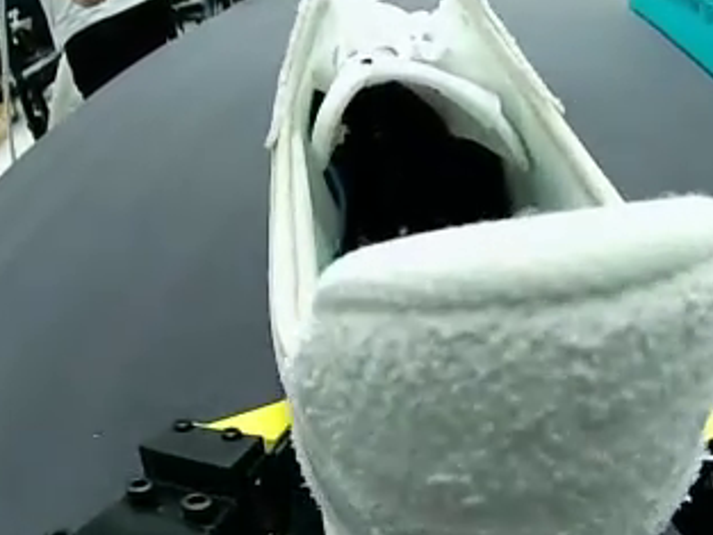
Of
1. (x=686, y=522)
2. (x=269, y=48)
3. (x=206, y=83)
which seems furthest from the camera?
(x=269, y=48)

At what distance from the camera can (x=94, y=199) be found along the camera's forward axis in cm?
29.1

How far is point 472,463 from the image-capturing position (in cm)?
5.4

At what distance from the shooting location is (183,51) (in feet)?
1.821

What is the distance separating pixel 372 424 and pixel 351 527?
0.024 meters

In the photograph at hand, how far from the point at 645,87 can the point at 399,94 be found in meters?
0.304

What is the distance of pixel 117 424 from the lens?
0.162m

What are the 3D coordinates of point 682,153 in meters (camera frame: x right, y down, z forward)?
(0.195, -0.069, 0.235)

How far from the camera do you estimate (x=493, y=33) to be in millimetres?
110

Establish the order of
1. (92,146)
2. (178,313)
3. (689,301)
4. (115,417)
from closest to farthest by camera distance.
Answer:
(689,301) < (115,417) < (178,313) < (92,146)

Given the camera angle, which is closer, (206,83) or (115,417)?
(115,417)

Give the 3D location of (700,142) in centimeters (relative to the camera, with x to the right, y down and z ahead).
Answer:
(21.8, -8.0, 24.2)

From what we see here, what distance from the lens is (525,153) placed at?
0.112 metres

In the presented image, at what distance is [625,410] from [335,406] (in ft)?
0.118

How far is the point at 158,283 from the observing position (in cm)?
21.7

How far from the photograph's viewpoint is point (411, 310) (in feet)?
0.171

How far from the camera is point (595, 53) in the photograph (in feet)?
1.232

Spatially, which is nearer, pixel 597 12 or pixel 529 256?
pixel 529 256

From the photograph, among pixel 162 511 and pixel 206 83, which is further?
pixel 206 83

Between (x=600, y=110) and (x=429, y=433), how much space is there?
1.012 feet

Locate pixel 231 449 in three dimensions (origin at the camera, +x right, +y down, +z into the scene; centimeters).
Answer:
(-2.4, 3.3, 8.2)

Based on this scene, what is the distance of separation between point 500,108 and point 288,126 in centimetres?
5.3
